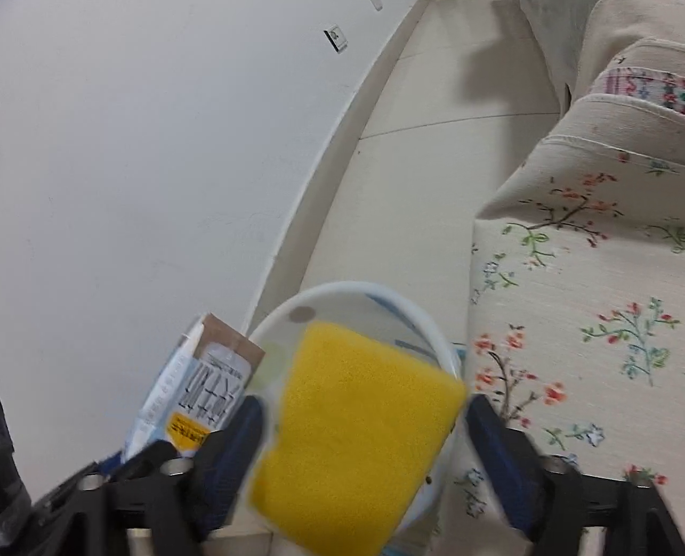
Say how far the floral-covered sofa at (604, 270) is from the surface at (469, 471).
4.7 in.
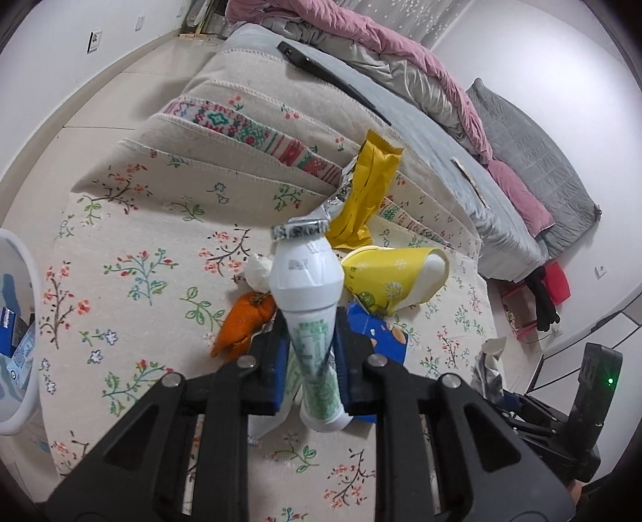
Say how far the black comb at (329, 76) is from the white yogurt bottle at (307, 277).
8.2 in.
